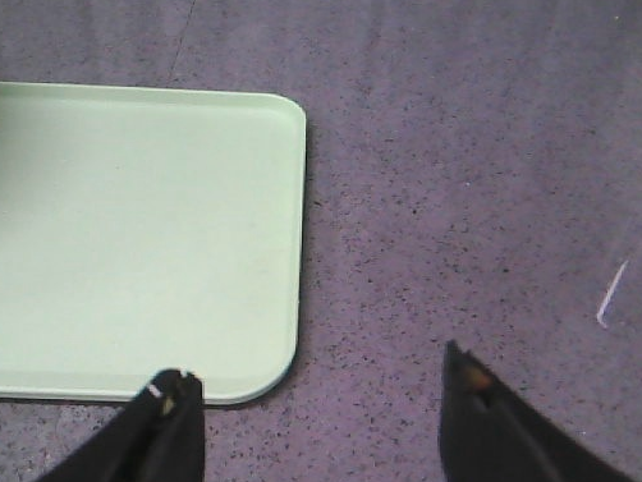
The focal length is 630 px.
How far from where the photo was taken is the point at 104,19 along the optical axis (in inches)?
22.88

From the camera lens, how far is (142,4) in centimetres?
60.7

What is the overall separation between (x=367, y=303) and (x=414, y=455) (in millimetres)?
91

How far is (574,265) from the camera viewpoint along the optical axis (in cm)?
38.2

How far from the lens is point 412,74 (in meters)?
0.531

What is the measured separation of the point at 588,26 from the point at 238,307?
1.508ft

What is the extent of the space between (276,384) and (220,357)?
0.032 m

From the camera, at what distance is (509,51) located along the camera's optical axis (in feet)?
1.849

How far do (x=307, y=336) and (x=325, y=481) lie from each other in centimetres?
7.8

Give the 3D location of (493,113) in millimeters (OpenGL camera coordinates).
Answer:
(134, 100, -495)

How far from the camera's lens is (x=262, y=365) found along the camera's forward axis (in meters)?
0.319

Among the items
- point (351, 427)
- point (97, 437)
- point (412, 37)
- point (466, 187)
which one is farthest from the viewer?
point (412, 37)

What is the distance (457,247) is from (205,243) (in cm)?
15.4

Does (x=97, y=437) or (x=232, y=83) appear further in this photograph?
(x=232, y=83)

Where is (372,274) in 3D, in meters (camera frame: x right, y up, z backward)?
(0.030, -0.020, -0.370)

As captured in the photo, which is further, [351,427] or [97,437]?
[351,427]

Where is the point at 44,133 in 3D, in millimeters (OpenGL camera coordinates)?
(-198, 77, -448)

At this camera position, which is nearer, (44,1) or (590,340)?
(590,340)

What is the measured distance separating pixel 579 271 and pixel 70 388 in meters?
0.288

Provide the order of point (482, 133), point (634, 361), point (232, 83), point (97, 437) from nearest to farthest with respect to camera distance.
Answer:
point (97, 437), point (634, 361), point (482, 133), point (232, 83)

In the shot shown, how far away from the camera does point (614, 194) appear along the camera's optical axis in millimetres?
429

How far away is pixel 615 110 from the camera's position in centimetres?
50.2

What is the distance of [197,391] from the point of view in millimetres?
111
